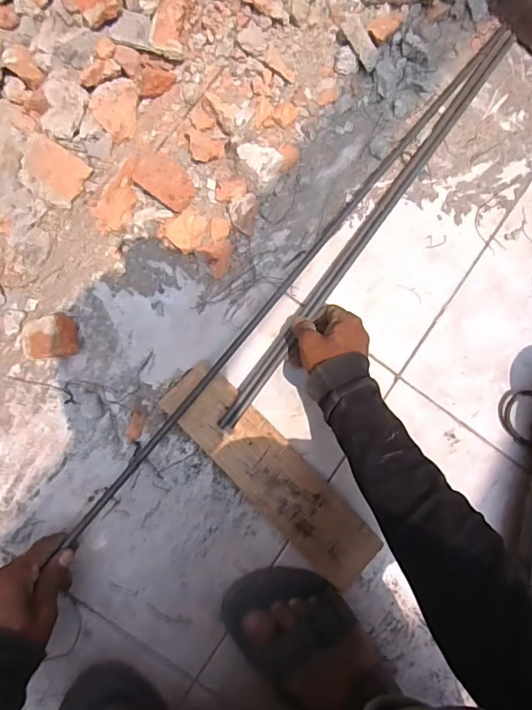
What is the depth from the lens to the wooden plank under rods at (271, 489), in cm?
52.9
